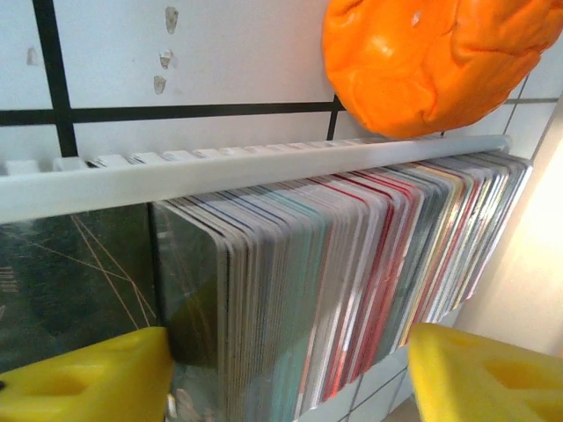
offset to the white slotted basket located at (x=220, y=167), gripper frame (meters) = 0.016 left, then 0.047 up, then 0.006 forward
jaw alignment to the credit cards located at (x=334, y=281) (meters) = 0.012 right, then 0.015 up
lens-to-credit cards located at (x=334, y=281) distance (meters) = 0.093
